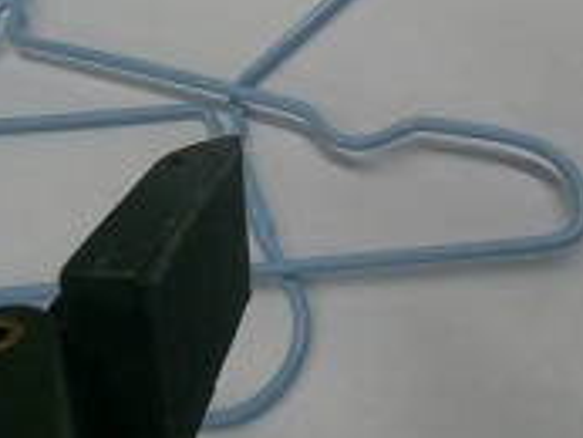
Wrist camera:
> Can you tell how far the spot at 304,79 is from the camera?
Approx. 23.8 cm
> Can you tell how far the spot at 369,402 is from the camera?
Approx. 18.9 cm
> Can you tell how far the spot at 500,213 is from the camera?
Approx. 19.6 cm
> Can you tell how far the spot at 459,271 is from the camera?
Approx. 19.4 cm
